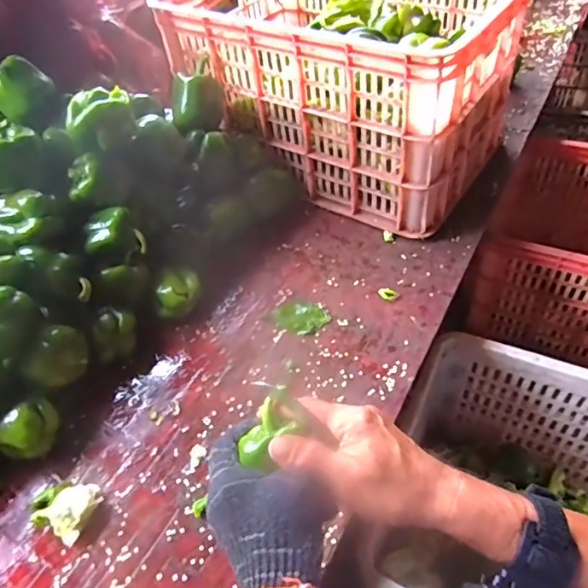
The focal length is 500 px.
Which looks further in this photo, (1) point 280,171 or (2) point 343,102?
(1) point 280,171

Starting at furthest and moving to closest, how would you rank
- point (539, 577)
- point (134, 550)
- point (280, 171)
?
point (280, 171) → point (134, 550) → point (539, 577)

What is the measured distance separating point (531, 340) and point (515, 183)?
0.352 m

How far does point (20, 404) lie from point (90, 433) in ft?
0.274

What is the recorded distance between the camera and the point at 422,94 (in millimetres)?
584

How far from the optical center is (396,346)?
634 millimetres

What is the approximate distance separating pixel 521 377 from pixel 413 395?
6.81 inches

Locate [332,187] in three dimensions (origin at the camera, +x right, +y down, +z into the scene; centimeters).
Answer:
(6.1, -16.9, 77.6)

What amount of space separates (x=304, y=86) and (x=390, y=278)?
0.295 metres

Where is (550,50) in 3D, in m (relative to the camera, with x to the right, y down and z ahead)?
(0.594, -0.562, 1.104)

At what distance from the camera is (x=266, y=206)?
2.578ft

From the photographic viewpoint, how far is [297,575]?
0.330 meters

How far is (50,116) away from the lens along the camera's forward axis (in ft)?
2.153

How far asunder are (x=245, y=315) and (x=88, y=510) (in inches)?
11.25

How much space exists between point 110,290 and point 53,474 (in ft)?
0.730

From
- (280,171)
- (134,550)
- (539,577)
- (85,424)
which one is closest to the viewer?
(539,577)

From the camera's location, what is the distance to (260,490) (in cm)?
35.8

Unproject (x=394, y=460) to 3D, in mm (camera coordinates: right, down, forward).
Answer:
(73, 119, 364)

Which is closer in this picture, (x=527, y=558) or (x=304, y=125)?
(x=527, y=558)

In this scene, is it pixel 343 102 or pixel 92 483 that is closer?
pixel 92 483

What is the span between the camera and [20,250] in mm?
621

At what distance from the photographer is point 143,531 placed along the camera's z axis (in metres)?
0.522

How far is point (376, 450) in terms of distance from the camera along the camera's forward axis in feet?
1.202
